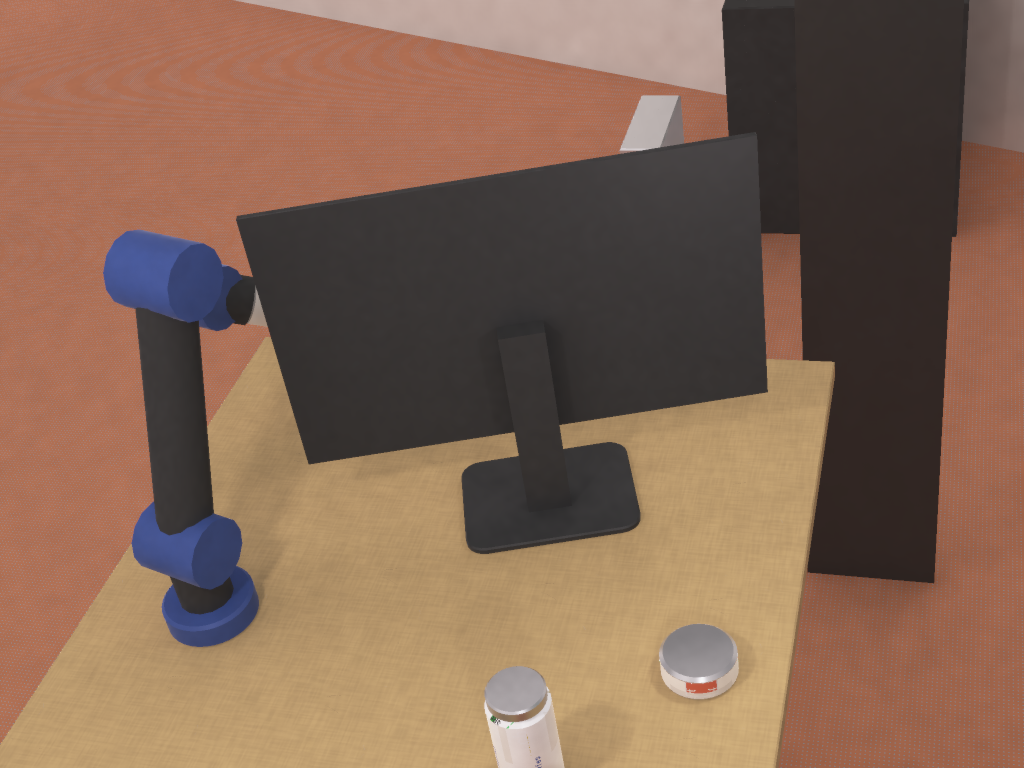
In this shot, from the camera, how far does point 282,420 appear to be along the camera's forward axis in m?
2.059

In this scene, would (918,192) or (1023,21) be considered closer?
(918,192)

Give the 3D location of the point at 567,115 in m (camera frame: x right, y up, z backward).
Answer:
(0.183, 0.884, -4.741)

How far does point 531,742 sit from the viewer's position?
4.645ft

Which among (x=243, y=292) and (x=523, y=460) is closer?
(x=523, y=460)

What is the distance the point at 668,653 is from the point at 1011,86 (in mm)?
3008

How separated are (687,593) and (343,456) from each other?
450 mm

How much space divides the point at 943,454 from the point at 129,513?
74.32 inches

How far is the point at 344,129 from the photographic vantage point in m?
4.889

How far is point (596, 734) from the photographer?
60.55 inches

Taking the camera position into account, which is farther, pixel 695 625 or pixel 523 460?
pixel 523 460

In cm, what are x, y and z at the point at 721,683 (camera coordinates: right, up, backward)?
(22.4, -32.1, -154.2)

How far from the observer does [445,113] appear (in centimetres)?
487.8

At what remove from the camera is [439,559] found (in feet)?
5.859

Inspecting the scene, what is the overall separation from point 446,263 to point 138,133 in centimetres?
376.7

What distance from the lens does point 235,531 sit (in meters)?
1.691

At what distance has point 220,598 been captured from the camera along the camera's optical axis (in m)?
1.716

